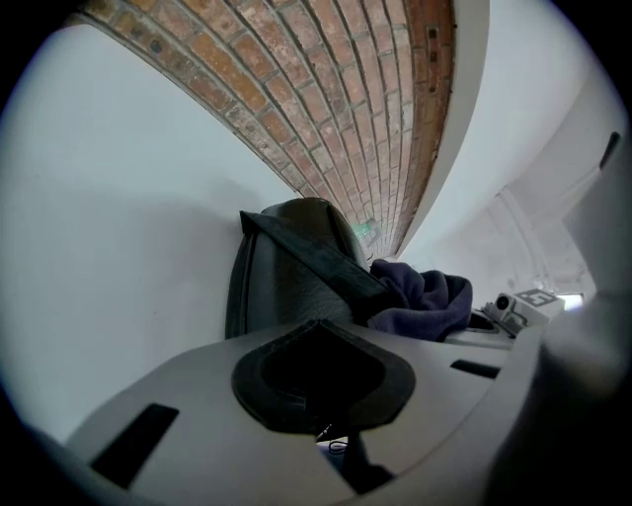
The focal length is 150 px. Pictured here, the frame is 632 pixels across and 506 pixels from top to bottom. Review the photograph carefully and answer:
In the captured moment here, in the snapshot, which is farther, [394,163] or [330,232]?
[394,163]

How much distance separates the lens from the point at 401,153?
53.6 centimetres

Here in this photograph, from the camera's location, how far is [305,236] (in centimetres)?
16.3

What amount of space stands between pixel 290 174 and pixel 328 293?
49.4 cm

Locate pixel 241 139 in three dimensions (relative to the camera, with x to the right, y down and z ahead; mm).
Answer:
(-200, -302, 330)

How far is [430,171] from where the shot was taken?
27.26 inches

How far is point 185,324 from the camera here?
9.7 centimetres

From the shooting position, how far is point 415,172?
2.222 ft

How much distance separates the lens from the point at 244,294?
13.6 centimetres

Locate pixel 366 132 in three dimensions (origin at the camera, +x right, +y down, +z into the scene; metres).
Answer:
(0.179, -0.402, 0.419)

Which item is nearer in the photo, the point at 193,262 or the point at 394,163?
the point at 193,262

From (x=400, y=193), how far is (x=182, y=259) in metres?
1.050

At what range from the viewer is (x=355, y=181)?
64.0cm

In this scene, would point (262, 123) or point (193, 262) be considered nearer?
point (193, 262)

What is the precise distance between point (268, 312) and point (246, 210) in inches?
7.89

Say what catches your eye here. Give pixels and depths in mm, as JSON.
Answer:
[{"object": "backpack strap", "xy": [316, 261], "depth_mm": 148}]

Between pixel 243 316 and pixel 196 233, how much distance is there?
110 millimetres

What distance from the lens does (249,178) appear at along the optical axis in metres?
0.305
